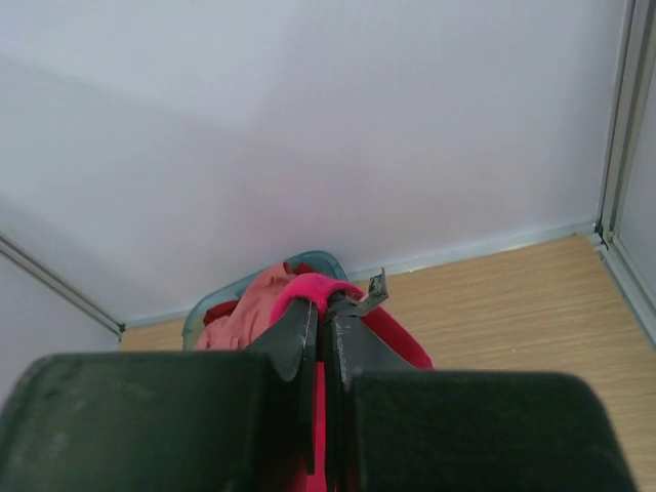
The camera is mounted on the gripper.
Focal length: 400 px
- cloth in frame: Yes
- estimated depth of pixel column 623, row 424 (cm): 53.8
- depth of pixel column 139, row 312 (cm): 105.6
